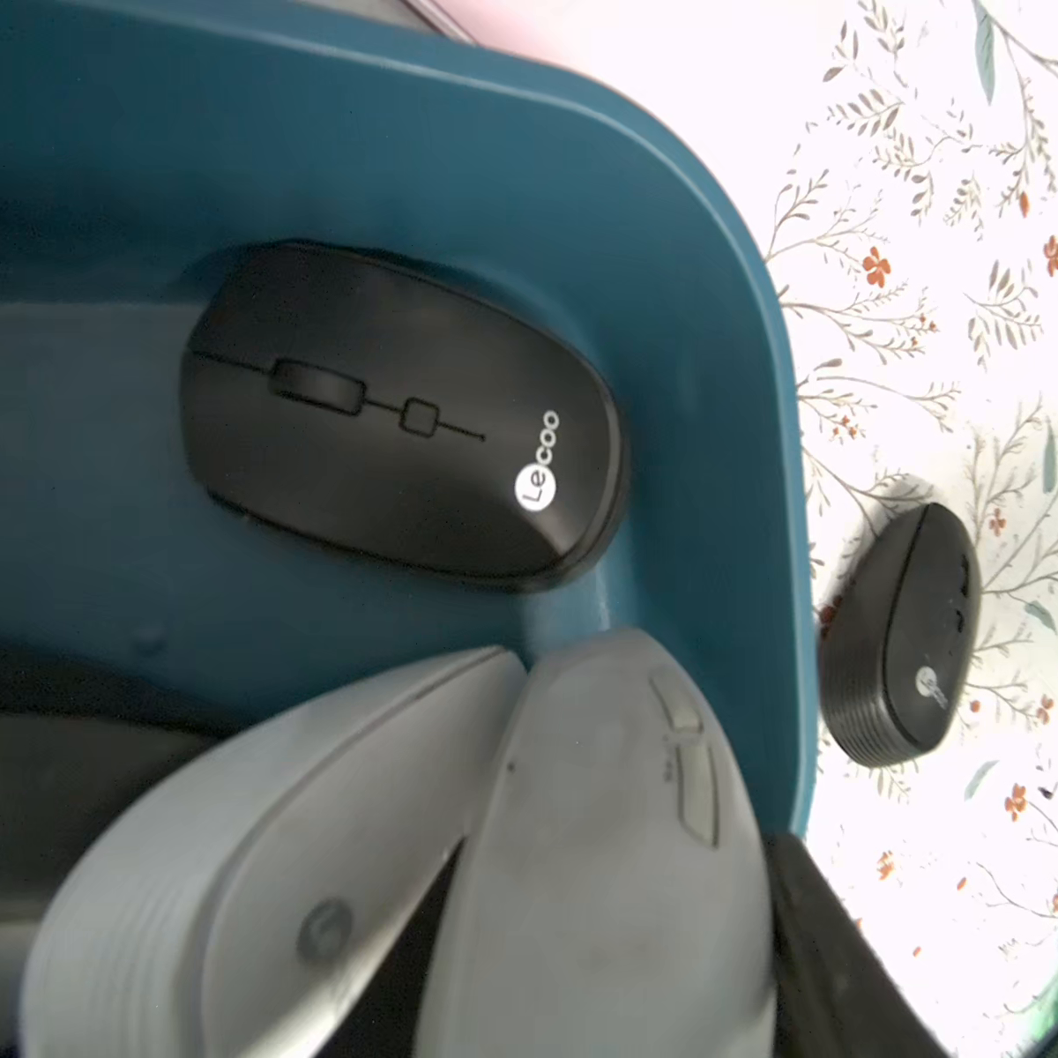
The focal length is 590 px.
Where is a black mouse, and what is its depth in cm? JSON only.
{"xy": [392, 420], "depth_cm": 11.4}
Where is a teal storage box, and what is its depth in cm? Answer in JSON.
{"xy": [33, 167], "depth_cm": 8.5}
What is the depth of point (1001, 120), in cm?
25.4
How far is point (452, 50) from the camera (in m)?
0.085
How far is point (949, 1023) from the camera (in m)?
0.274
